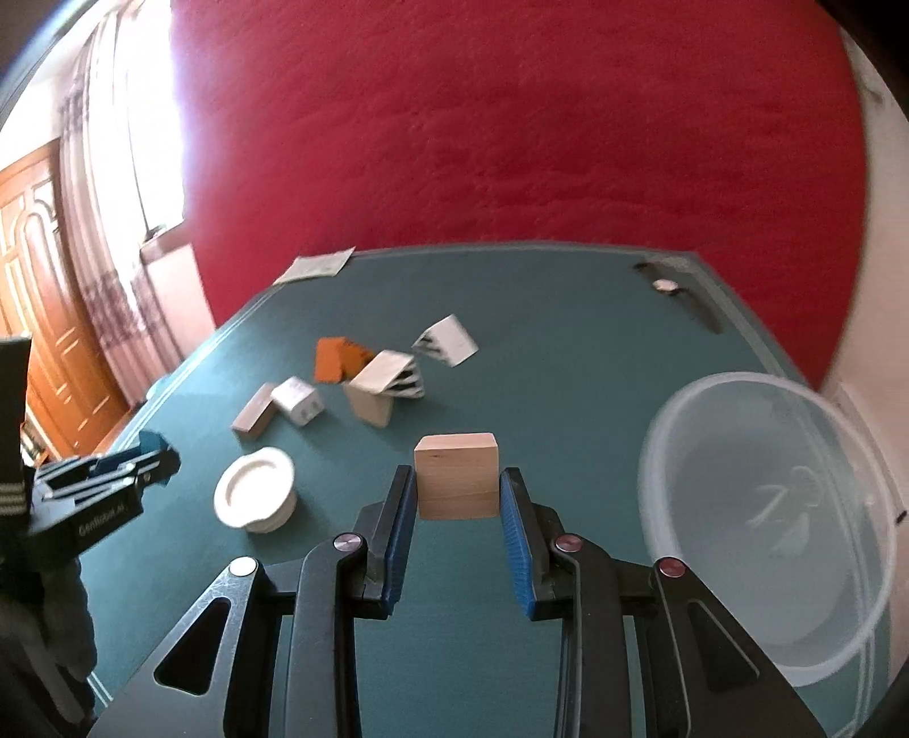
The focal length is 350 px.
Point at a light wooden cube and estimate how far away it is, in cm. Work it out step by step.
Position in the image: (455, 467)
Edge pixels: (455, 434), (458, 519)
Span in the image = √((458 − 455)² + (519 − 434)²) = 85 px
True span ≈ 3.1 cm
Depth = focal length × true span ÷ span in the image = 350 × 3.1 ÷ 85 = 12.8 cm
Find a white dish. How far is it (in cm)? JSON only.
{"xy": [254, 495], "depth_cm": 19.3}
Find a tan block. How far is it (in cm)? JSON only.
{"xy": [374, 408], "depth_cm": 24.4}
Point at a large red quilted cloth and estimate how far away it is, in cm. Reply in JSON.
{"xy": [421, 101], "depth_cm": 44.2}
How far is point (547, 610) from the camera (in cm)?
6.3
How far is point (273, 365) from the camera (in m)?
0.35
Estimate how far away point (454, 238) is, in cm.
58.5
